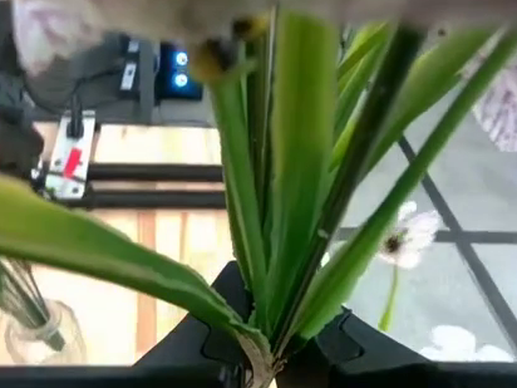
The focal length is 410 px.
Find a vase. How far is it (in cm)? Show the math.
Position in the image: (49, 344)
Edges: (5, 332), (80, 332)
Apparent size = 80 − 5 = 75 px
Real size ≈ 5.4 cm
Distance from the camera = focal length × real size / apparent size = 410 × 5.4 / 75 = 29.5 cm
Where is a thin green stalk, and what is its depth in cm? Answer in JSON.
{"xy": [336, 200], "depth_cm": 7.0}
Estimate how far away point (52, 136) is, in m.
0.612
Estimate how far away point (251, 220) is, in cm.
7.8
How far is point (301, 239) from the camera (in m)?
0.074
